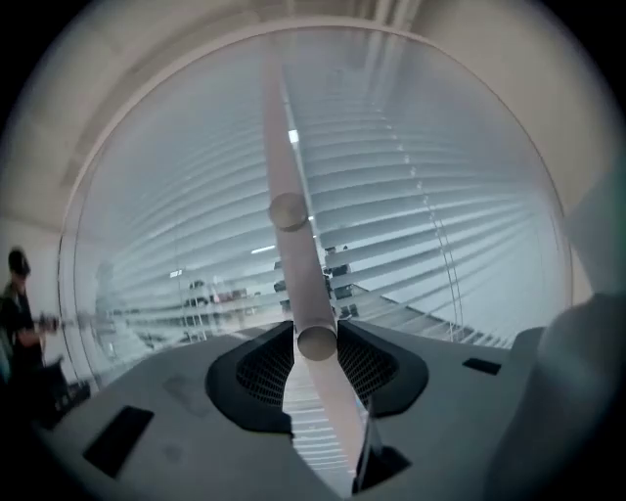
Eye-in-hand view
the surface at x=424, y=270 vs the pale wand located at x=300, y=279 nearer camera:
the pale wand located at x=300, y=279
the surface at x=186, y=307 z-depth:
15.2 cm
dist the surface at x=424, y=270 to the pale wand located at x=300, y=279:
14.0 cm
